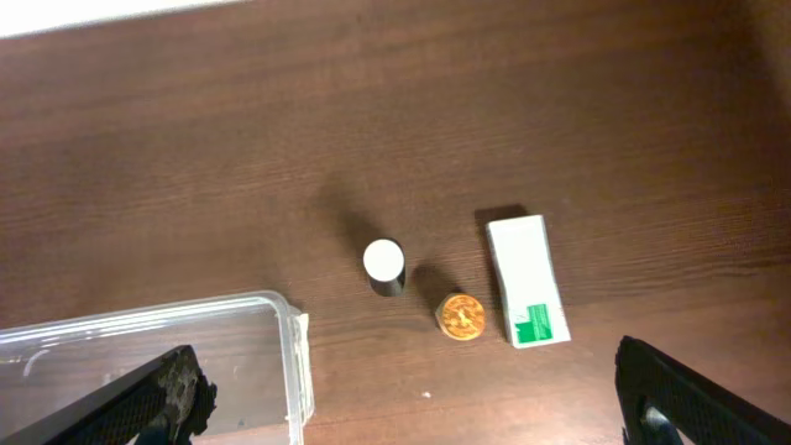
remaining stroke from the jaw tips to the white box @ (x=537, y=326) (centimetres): 22.8
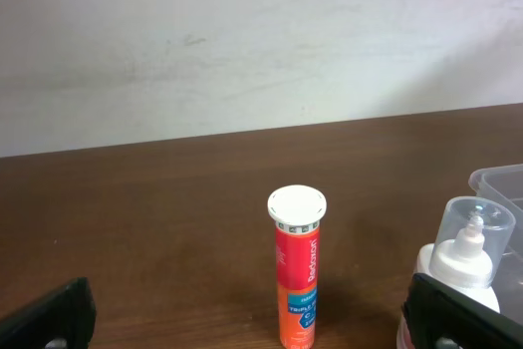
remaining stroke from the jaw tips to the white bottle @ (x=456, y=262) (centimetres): 7.6
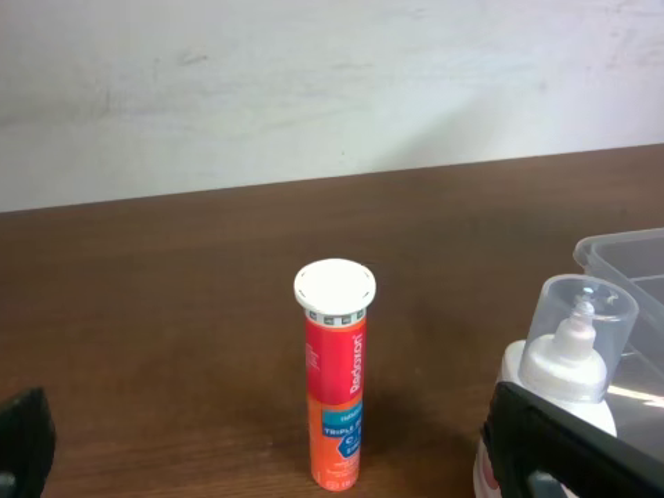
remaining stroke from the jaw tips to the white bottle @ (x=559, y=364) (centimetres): 7.6
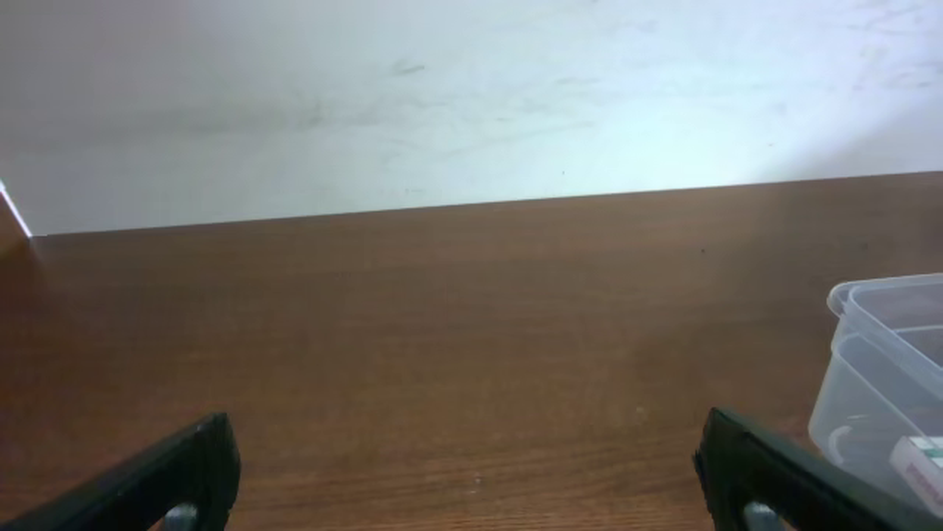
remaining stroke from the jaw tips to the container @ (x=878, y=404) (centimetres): 12.3
